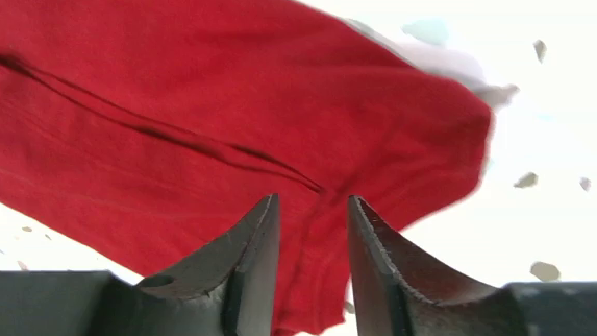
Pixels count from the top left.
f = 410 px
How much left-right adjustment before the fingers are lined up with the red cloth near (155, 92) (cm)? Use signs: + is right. -8.1
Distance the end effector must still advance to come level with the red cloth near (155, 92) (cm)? 7.8
